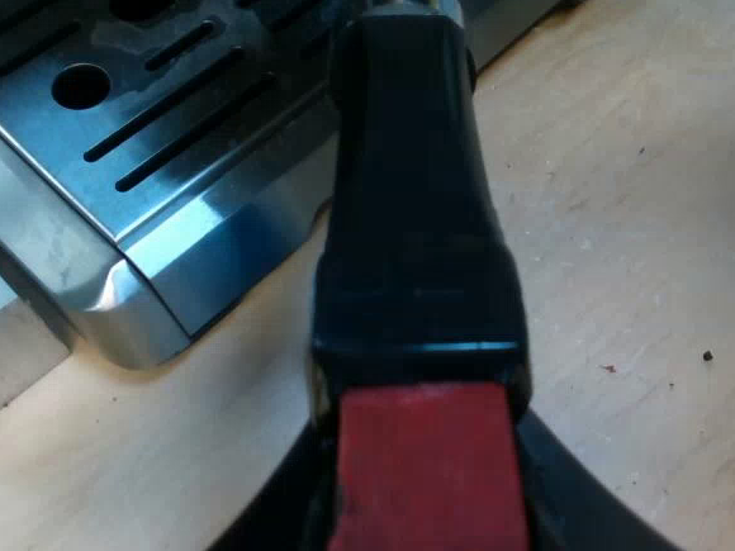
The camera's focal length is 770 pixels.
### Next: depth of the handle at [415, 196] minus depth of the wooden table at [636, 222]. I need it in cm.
-21.2

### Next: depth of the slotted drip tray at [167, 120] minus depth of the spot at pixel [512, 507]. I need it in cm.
17.7

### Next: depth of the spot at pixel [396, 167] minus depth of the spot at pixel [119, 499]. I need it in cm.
-15.3

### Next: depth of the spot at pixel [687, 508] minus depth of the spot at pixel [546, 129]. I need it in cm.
-7.0

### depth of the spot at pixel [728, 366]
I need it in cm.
28.7

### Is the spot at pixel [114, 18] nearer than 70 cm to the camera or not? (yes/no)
yes

